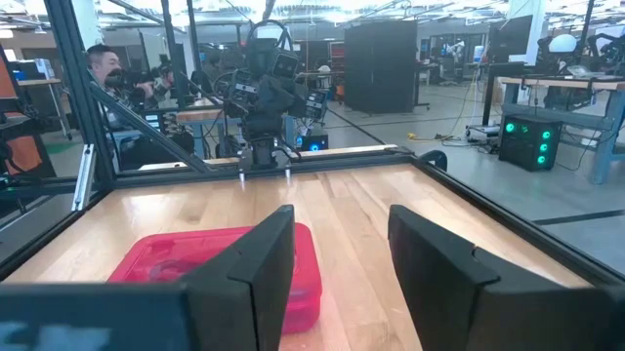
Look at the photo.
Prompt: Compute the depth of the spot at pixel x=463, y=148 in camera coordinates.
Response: 4.23 metres

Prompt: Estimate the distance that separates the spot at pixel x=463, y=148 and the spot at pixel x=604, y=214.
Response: 1.90 metres

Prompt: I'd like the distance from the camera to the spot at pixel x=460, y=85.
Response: 5.28 metres

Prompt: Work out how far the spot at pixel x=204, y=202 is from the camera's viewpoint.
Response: 0.63 metres

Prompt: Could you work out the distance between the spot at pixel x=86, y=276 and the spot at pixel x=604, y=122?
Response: 4.01 metres

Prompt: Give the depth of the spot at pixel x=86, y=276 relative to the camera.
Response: 0.41 metres

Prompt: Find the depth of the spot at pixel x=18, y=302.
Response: 0.03 metres

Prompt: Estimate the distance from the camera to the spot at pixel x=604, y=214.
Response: 2.49 metres

